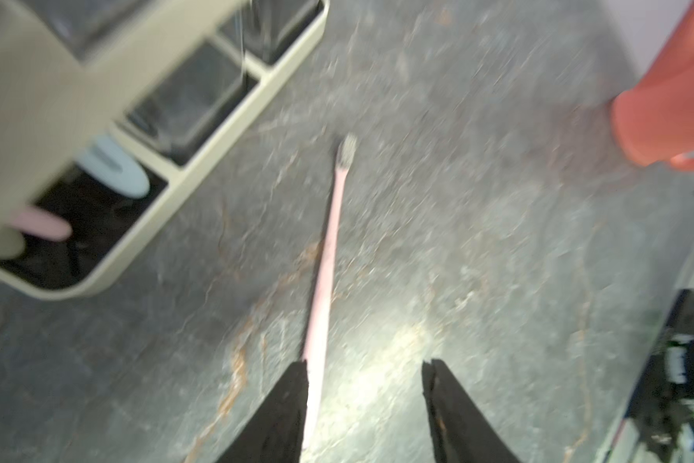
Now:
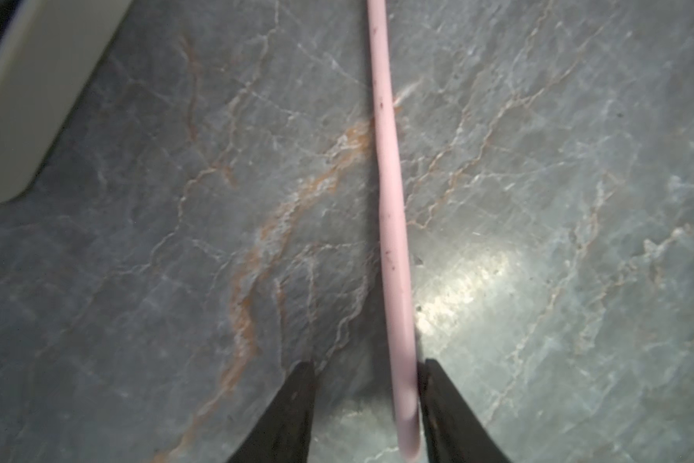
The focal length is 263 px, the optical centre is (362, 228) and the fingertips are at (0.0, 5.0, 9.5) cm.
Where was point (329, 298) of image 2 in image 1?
[293, 343]
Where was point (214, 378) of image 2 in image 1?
[215, 407]
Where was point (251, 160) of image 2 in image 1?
[252, 265]
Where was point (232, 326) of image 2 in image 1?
[231, 367]
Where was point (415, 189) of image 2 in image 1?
[341, 278]
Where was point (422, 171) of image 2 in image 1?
[344, 268]
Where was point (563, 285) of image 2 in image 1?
[420, 326]
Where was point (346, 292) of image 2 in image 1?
[303, 339]
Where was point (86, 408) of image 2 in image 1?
[115, 443]
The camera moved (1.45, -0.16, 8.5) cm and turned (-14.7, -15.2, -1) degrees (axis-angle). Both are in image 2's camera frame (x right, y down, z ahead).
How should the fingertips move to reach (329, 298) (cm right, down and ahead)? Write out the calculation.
Match in image 1: (293, 343)
Lens distortion: small
Without the rotation = (293, 343) rotated by (14.7, 15.2, 1) degrees = (366, 266)
Disparity in x = 366 − 329 = 37 px
Pixels from centre = 366 − 362 = 4 px
Depth = (focal length × move right − pixels from centre × move ahead) / disparity = (263 × 1.45 − 4 × 8.5) / 37 = (381.35 − 34) / 37 = 347.35 / 37 = 9.4 cm
Right of the camera ≈ -1.2 cm
Down from the camera ≈ 2.3 cm
From the fingertips = (right, down, depth) − fingertips = (-1.2, 2.3, 9.4) − (0.0, 5.0, 9.5) = (-1.2, -2.7, -0.1) cm
Is that point where the fingertips would close? no
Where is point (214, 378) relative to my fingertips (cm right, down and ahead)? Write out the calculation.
Match in image 1: (215, 407)
Lens distortion: small
Without the rotation = (215, 407) rotated by (14.7, 15.2, 1) degrees = (306, 308)
Disparity in x = 306 − 214 = 92 px
Pixels from centre = 306 − 362 = -56 px
Depth = (focal length × move right − pixels from centre × move ahead) / disparity = (263 × 1.45 − (-56) × 8.5) / 92 = (381.35 − (-476)) / 92 = 857.35 / 92 = 9.3 cm
Right of the camera ≈ -5.2 cm
Down from the camera ≈ 5.0 cm
From the fingertips = (right, down, depth) − fingertips = (-5.2, 5.0, 9.3) − (0.0, 5.0, 9.5) = (-5.2, 0.0, -0.2) cm
Is that point where the fingertips would close? no
